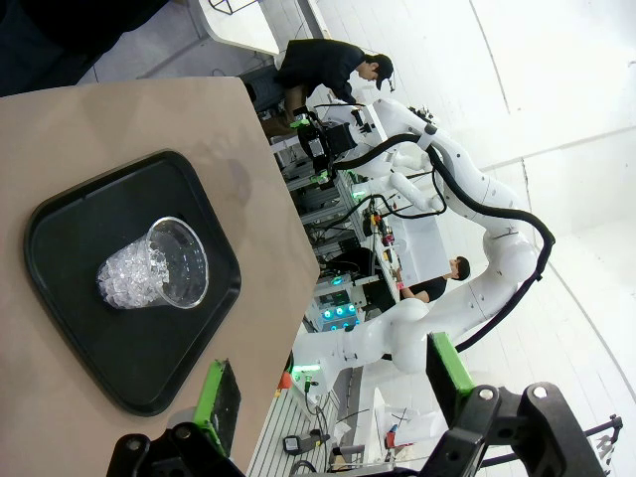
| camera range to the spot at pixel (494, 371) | 293 centimetres |
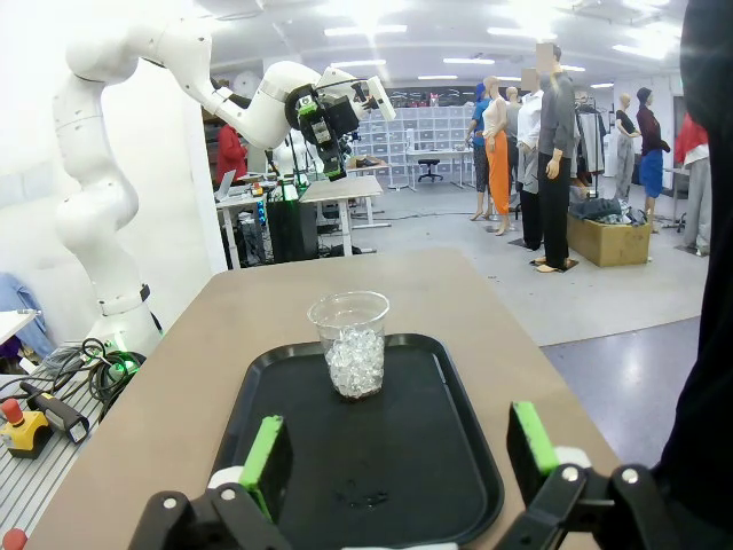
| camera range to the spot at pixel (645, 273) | 289 centimetres |
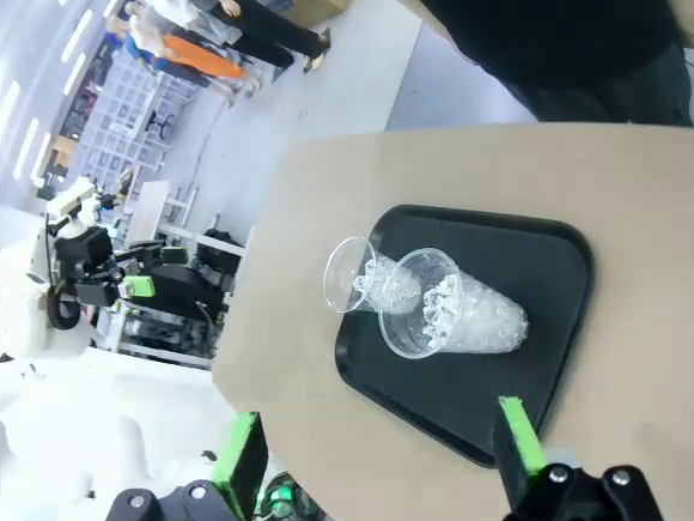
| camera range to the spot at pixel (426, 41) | 230 centimetres |
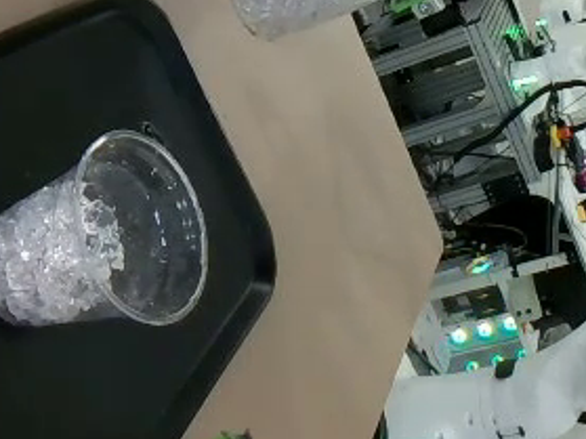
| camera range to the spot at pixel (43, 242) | 34 centimetres |
